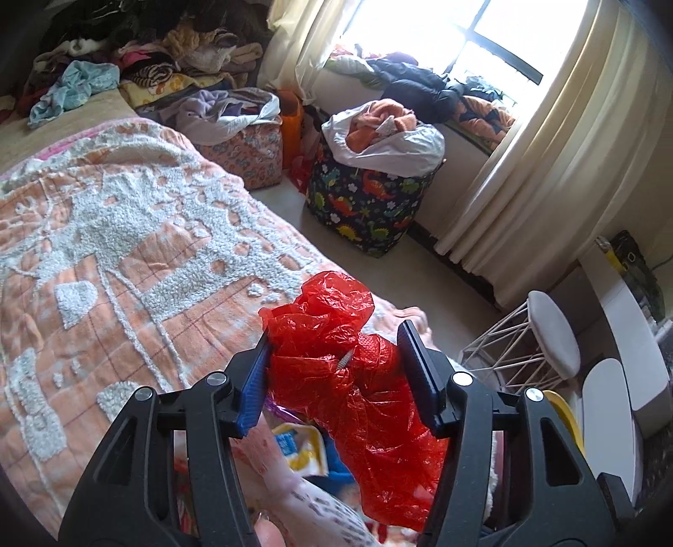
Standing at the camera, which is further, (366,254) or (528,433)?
(366,254)

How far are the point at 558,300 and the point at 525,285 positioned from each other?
0.287 meters

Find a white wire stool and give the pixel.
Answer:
(546, 337)

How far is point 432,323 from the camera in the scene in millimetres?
1067

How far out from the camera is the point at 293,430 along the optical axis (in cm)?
14.6

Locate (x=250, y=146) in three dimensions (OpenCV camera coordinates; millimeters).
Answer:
(-376, -532, 1000)

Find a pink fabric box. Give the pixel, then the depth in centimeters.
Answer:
(253, 155), 104.6 centimeters

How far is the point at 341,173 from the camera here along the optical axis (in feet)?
3.205

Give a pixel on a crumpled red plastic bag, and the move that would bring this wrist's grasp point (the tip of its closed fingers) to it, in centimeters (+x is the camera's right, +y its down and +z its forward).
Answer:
[357,403], offset (0.9, 1.8, -3.9)

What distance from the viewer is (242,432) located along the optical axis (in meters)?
0.063

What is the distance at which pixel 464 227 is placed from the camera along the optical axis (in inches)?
43.14

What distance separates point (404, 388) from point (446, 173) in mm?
1284

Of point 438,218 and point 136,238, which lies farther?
point 438,218

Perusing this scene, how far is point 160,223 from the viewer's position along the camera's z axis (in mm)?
240

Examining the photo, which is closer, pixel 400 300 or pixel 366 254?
pixel 400 300

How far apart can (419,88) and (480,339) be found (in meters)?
1.164

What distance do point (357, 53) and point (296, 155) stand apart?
881 millimetres

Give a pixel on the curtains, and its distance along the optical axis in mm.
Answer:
[525,189], 877 mm

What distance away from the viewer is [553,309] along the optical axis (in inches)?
27.21

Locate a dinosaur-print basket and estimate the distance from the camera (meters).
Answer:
[361, 206], 1.017 meters

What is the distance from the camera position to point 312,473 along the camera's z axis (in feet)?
0.405

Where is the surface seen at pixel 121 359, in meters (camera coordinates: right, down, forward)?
(-0.165, 0.071, 0.138)
